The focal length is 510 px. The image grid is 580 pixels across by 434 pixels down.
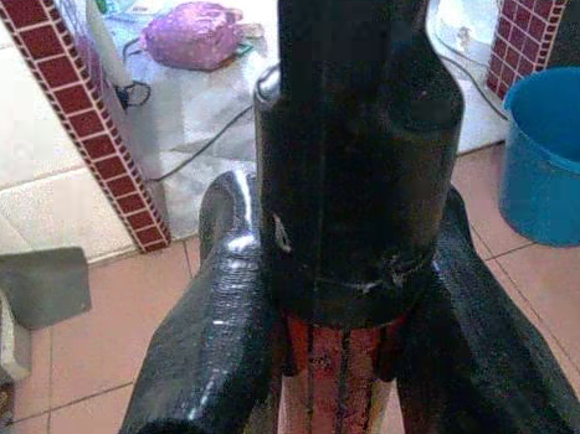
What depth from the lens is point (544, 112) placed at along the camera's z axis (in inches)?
37.13

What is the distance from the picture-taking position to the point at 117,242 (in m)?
1.033

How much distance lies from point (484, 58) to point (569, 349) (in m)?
0.774

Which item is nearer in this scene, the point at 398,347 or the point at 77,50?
the point at 398,347

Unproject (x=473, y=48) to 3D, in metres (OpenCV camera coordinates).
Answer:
(0.483, -0.443, 1.305)

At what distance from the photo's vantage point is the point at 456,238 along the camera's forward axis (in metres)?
0.072

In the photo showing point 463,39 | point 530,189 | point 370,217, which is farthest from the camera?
point 463,39

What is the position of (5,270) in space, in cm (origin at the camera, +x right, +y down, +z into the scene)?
(-55.0, 10.4, 98.2)

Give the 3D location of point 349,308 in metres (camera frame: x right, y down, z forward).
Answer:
(0.008, 0.012, 0.065)

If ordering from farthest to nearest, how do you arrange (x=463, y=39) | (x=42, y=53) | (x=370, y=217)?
1. (x=463, y=39)
2. (x=42, y=53)
3. (x=370, y=217)

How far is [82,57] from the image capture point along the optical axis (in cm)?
77.1

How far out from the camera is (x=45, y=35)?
0.702m

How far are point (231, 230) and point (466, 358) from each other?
3.7 cm

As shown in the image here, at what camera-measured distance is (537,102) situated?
926 mm

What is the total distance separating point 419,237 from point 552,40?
1144mm

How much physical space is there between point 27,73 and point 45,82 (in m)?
0.025

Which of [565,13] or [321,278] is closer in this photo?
[321,278]

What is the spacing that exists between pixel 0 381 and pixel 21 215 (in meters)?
0.292

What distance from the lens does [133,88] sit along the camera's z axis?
4.721 ft

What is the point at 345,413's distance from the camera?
8.9 cm

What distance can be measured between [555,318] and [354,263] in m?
0.952

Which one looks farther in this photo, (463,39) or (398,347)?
(463,39)

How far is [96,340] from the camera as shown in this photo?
95.3 centimetres
